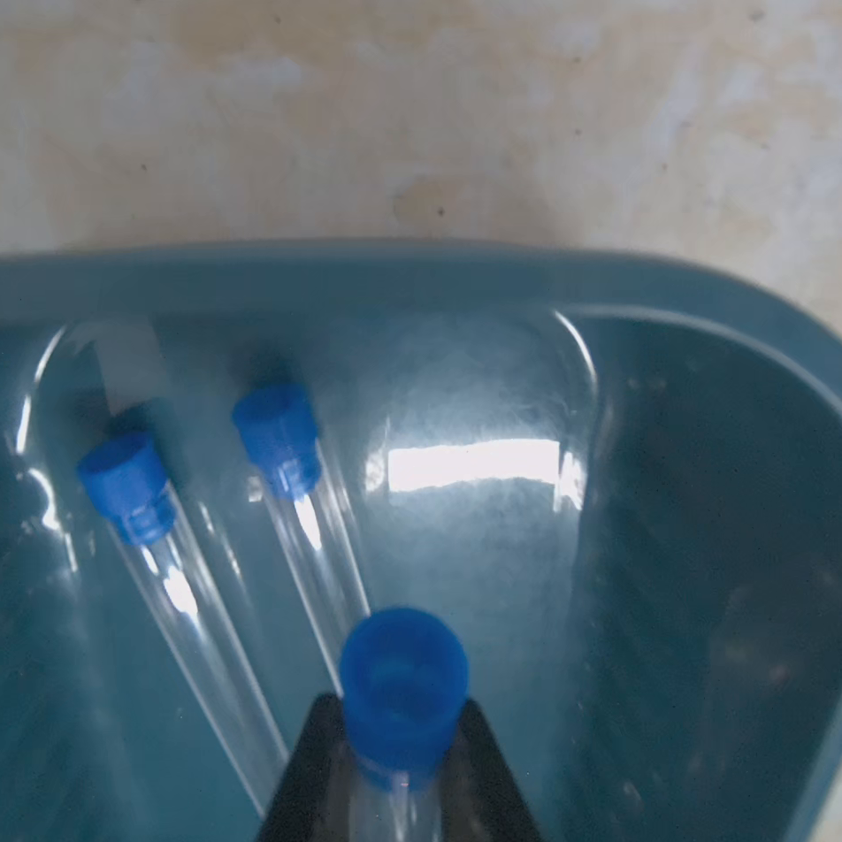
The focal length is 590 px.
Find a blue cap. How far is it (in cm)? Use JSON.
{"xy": [401, 662], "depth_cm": 7.6}
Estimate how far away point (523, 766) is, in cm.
17.9
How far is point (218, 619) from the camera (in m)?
0.15
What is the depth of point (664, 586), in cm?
12.4
